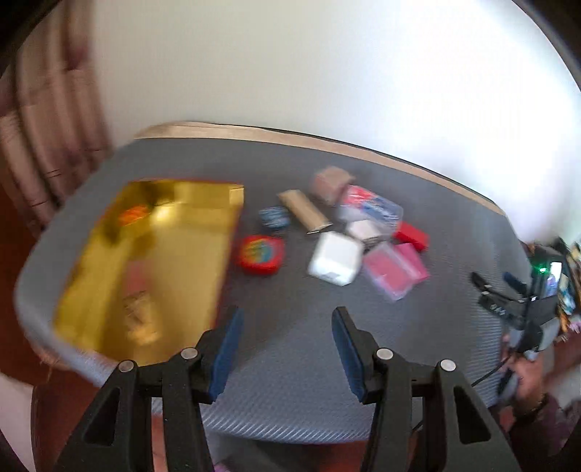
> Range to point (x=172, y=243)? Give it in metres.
0.262
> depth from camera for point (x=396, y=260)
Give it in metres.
0.268
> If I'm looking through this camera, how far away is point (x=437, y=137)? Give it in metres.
0.440
